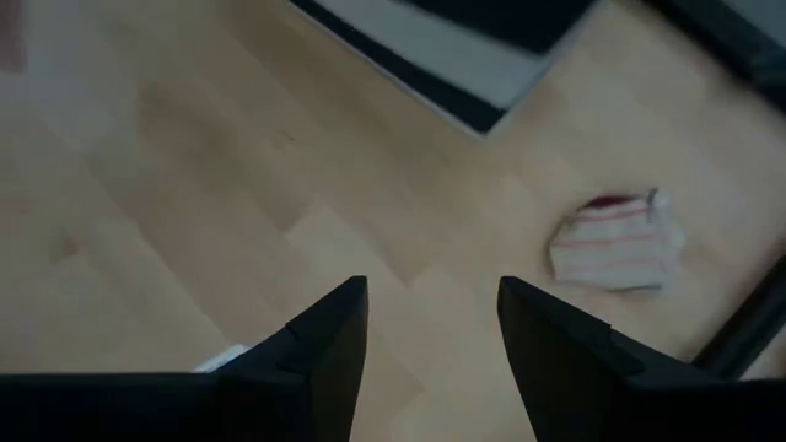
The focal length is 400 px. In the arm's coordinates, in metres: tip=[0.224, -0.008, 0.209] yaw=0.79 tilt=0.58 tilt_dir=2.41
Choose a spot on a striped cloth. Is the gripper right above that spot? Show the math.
Striped cloth: pixel (618, 243)
Where the gripper would land: (418, 306)
Offset right in the picture ~ 0.166 m
Offset up in the picture ~ 0.051 m
Picture right, in the arm's axes = (cos(yaw), sin(yaw)) = (cos(0.79), sin(0.79)) = (0.704, 0.710)
Picture up, in the arm's axes = (-sin(yaw), cos(yaw)) = (-0.710, 0.704)
Move = offset right * picture right + offset up * picture up = 0.166 * (0.704, 0.710) + 0.051 * (-0.710, 0.704) = (0.081, 0.154) m
Target = tip + move = (0.224, -0.008) + (0.081, 0.154) = (0.305, 0.146) m
Length of the move = sqrt(0.081**2 + 0.154**2) = 0.174 m
Lined up (within 0.02 m)? 0.174 >= 0.02, so no
